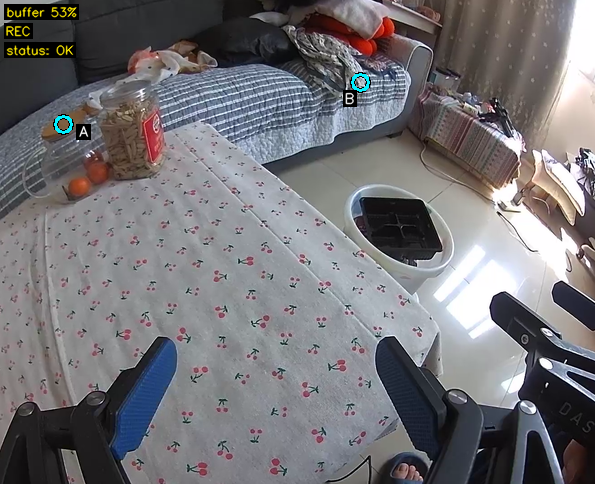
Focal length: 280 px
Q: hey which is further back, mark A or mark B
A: mark B
